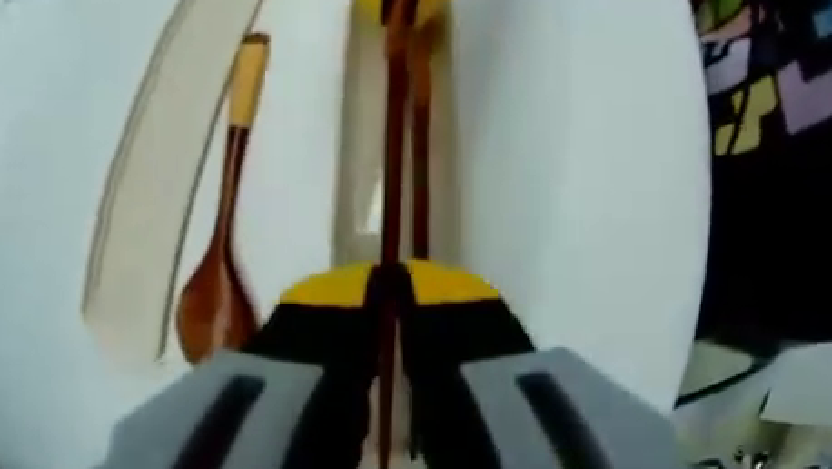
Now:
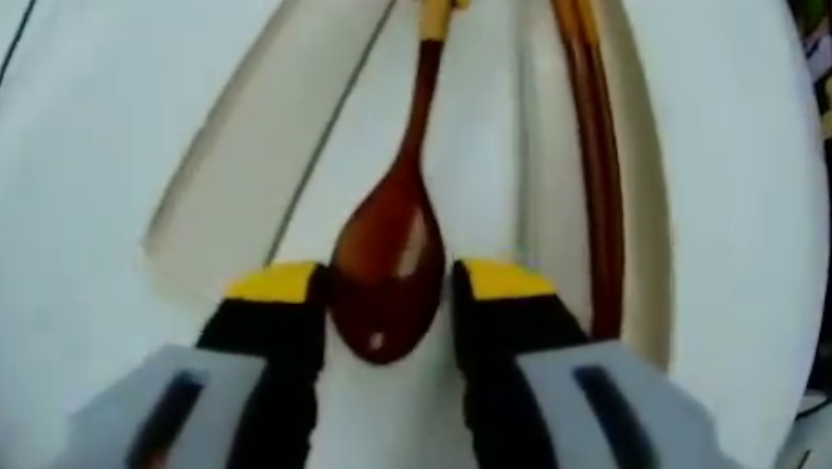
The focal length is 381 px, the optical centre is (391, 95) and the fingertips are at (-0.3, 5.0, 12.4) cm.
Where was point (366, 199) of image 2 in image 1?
[194, 273]
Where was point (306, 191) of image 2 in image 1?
[182, 258]
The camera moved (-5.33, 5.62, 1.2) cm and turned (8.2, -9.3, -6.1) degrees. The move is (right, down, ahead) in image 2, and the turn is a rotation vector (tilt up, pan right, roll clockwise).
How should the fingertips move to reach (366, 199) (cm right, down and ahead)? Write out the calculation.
In image 1: (194, 273)
Lens distortion: too large to triangulate
Depth by eye ≈ 13.0 cm
Right of the camera = (x - centre x) * depth / focal length = (366 - 391) * 13.0 / 381 = -0.9 cm
Down from the camera = (y - centre y) * depth / focal length = (199 - 95) * 13.0 / 381 = 3.5 cm
From the fingertips = (right, down, depth) - fingertips = (-0.9, 3.5, 13.0) - (-0.3, 5.0, 12.4) = (-0.6, -1.5, 0.6) cm
Is that point where the fingertips would close? maybe
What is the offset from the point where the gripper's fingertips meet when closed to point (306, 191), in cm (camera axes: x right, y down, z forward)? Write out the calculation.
In image 1: (182, 258)
Lens distortion: too large to triangulate
Depth by eye ≈ 14.1 cm
Right of the camera ≈ -3.3 cm
Down from the camera ≈ 3.7 cm
From the fingertips = (right, down, depth) - fingertips = (-3.3, 3.7, 14.1) - (-0.3, 5.0, 12.4) = (-3.0, -1.3, 1.7) cm
Is that point where the fingertips would close? no
